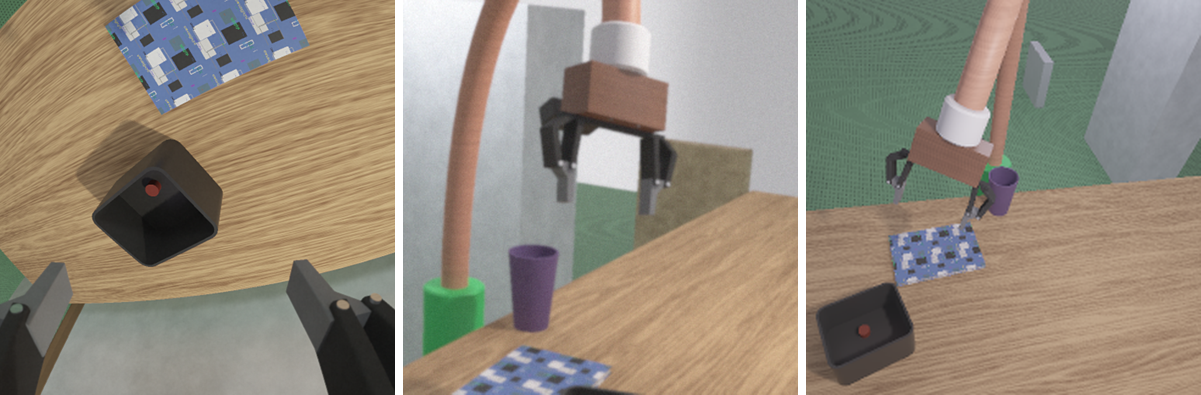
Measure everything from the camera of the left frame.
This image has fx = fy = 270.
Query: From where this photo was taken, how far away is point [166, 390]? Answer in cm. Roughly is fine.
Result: 44 centimeters
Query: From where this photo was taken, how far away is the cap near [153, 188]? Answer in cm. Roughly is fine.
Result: 35 centimeters
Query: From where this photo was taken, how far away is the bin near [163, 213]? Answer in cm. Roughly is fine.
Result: 38 centimeters
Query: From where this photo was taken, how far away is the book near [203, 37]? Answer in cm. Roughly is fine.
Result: 24 centimeters
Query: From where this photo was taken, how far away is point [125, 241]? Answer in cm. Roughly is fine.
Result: 35 centimeters
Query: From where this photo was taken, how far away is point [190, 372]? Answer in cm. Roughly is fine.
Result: 46 centimeters
